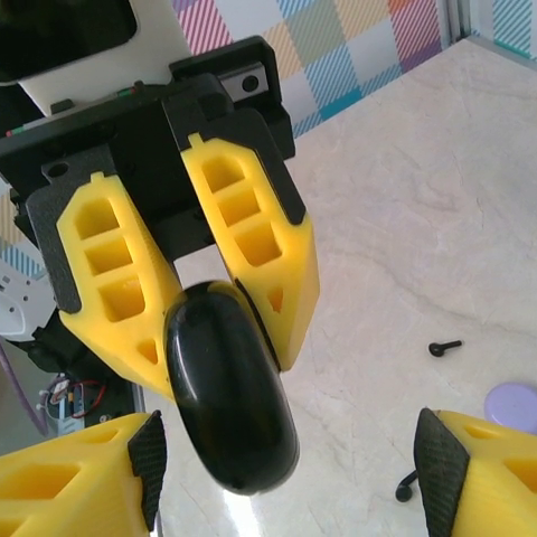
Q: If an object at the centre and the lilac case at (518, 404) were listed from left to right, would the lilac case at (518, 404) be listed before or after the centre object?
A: after
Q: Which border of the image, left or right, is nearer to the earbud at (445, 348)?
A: right
